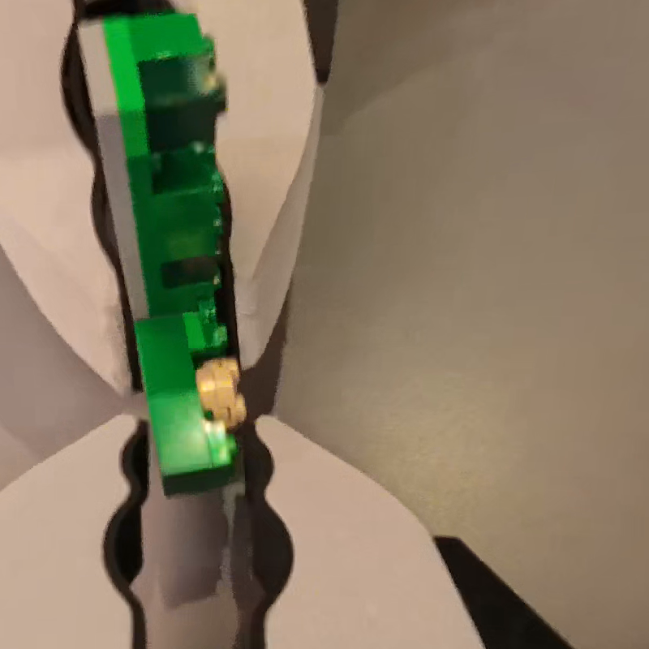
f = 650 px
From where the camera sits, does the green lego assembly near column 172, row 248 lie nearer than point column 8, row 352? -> Yes.
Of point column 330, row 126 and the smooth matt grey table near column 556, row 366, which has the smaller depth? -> The smooth matt grey table near column 556, row 366.
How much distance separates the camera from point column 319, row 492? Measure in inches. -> 4 inches.
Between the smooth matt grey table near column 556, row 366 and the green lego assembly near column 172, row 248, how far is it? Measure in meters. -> 0.11 meters.
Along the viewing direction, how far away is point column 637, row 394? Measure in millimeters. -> 175 millimeters.
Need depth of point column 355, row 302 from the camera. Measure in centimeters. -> 19 centimeters.
